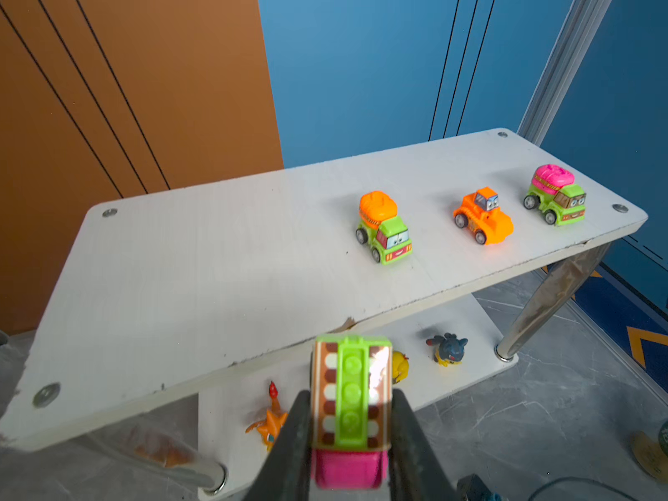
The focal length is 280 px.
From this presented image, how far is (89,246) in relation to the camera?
246 millimetres

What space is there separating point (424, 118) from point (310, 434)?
606 millimetres

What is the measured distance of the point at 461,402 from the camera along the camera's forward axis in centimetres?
47.5

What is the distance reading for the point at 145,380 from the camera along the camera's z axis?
0.170 m

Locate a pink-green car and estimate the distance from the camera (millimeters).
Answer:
[352,381], 83 millimeters

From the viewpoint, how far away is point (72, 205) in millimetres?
484

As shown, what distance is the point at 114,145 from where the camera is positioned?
1.457 feet

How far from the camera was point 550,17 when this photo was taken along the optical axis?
0.500 meters

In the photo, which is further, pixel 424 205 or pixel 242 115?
pixel 242 115

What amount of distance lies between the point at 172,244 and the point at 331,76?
0.368m

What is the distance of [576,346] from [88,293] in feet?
2.433

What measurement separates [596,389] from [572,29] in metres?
0.632

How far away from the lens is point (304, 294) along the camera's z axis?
0.677 feet

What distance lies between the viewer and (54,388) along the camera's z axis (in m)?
0.170

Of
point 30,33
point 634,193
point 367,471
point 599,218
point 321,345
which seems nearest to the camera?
point 367,471

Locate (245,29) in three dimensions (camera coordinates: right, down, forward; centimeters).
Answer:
(-12.2, -28.7, 39.3)

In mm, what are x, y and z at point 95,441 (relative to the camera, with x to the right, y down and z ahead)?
(-153, 115, 194)

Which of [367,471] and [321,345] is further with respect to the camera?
[321,345]
